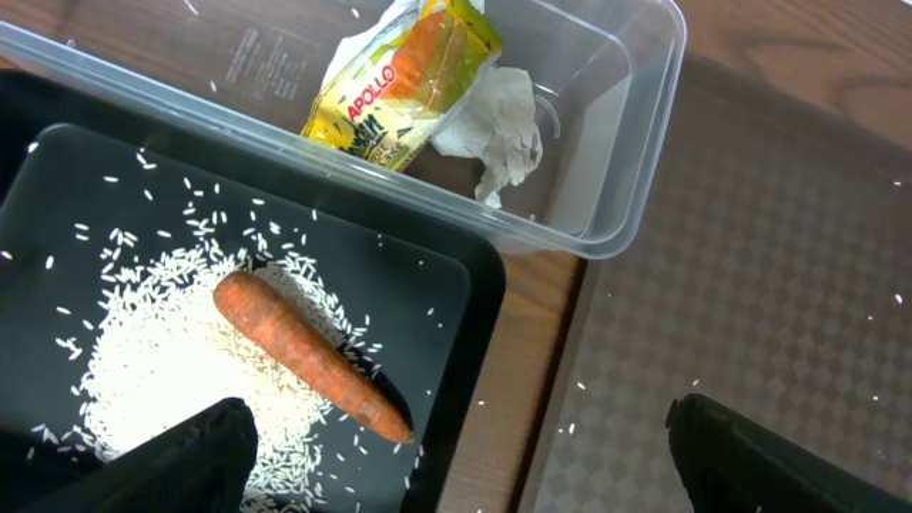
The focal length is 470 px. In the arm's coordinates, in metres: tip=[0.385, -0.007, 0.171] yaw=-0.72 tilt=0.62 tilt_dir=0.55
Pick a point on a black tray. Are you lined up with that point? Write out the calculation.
Black tray: at (90, 134)
Going straight down, the gripper lands at: (393, 355)
Error right in the picture ≈ -0.166 m
Error up in the picture ≈ 0.118 m
Picture right, in the arm's axes = (cos(yaw), sin(yaw)) = (cos(-0.72), sin(-0.72)) = (0.752, -0.659)
Picture up, in the arm's axes = (-sin(yaw), cos(yaw)) = (0.659, 0.752)
Move = error right × picture right + error up × picture up = -0.166 × (0.752, -0.659) + 0.118 × (0.659, 0.752) = (-0.047, 0.198) m
Goal = tip + move = (0.385, -0.007) + (-0.047, 0.198) = (0.338, 0.191) m
Distance to move = √((-0.047)² + 0.198²) = 0.204 m
Lined up (within 0.02 m)? 0.204 ≥ 0.02, so no
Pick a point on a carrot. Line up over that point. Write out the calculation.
Carrot: at (251, 304)
Going straight down, the gripper lands at: (393, 355)
Error right in the picture ≈ -0.072 m
Error up in the picture ≈ 0.027 m
Picture right, in the arm's axes = (cos(yaw), sin(yaw)) = (cos(-0.72), sin(-0.72)) = (0.752, -0.659)
Picture up, in the arm's axes = (-sin(yaw), cos(yaw)) = (0.659, 0.752)
Move = error right × picture right + error up × picture up = -0.072 × (0.752, -0.659) + 0.027 × (0.659, 0.752) = (-0.036, 0.068) m
Goal = tip + move = (0.385, -0.007) + (-0.036, 0.068) = (0.349, 0.061) m
Distance to move = √((-0.036)² + 0.068²) = 0.077 m
Lined up before the move (within 0.02 m)? 0.077 ≥ 0.02, so no
